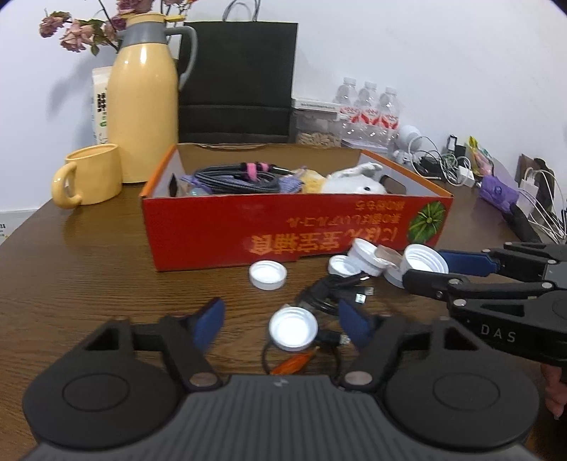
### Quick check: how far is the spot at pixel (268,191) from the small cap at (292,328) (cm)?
12.6

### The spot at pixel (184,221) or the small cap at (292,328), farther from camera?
spot at pixel (184,221)

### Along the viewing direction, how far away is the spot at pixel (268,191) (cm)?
23.7

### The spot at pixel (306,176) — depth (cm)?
28.5

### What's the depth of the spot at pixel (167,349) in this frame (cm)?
7.3

